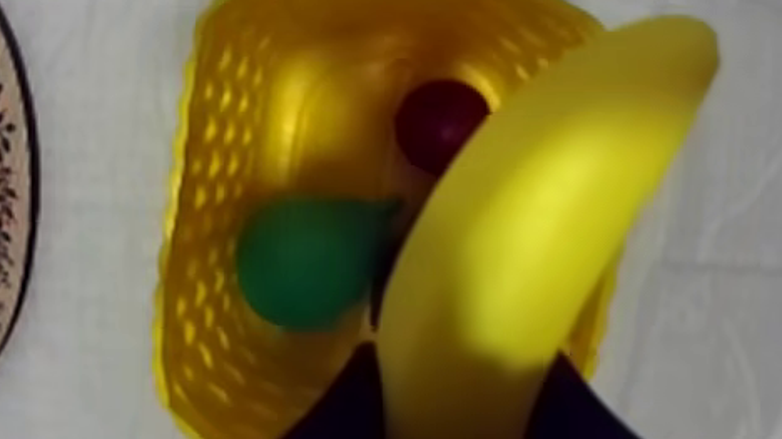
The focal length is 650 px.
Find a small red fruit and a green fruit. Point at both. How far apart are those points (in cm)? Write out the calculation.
Small red fruit: pixel (438, 121), depth ≈ 29.2 cm
Green fruit: pixel (304, 261), depth ≈ 26.9 cm
Difference across the image ≈ 8.4 cm
Depth difference = 29.2 - 26.9 = 2.3 cm
Total distance = √(difference across the image² + depth difference²) = √(8.4² + 2.3²) = 8.7 cm
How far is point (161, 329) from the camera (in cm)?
20.9
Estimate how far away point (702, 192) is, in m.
0.37
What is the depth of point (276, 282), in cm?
26.9
